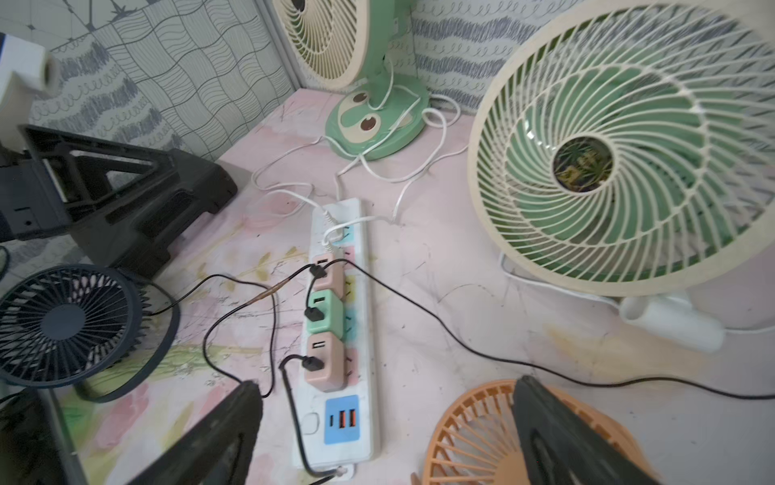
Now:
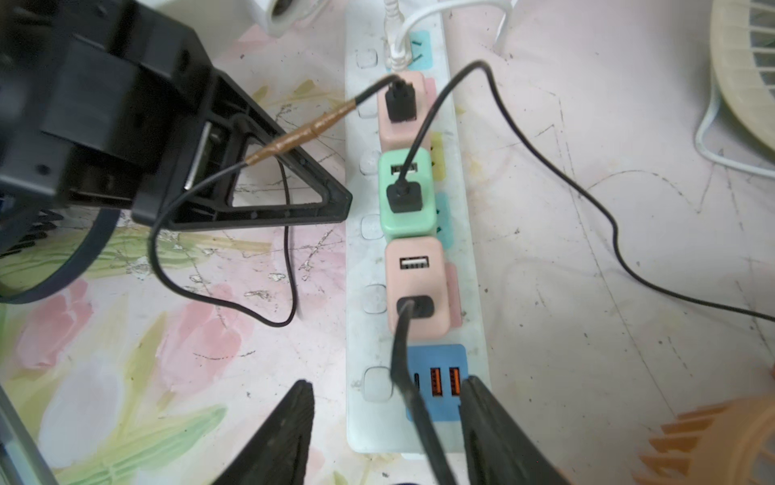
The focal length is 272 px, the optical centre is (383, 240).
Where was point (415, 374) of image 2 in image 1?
[331, 415]
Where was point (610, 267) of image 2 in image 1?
[454, 343]
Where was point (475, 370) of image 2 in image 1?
[363, 409]
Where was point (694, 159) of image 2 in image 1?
[500, 275]
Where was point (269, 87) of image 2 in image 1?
[271, 253]
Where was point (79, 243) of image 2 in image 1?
[147, 359]
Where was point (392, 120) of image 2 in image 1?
[316, 278]
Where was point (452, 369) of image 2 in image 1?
[351, 410]
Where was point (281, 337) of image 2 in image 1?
hidden
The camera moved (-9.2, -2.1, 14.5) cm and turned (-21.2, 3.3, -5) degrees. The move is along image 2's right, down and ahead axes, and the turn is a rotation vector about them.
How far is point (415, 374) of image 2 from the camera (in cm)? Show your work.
In image 1: (331, 415)
Lens distortion: small, but non-square pixels can throw off triangulation
Depth by eye ≈ 14.7 cm
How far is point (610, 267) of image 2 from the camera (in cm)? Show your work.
In image 1: (454, 343)
Lens distortion: small
Corrected for the turn = (454, 343) rotated by (21.2, -3.3, 5) degrees = (429, 242)
Shift in x = 429 - 610 = -181 px
Pixels from centre = 429 - 383 = 46 px
Depth = (focal length · move right - pixels from centre · move ahead) / shift = (272 · (-9.2) - 46 · 14.5) / (-181) = (-2502.4 - 667) / (-181) = -3169.4 / (-181) = 17.5 cm
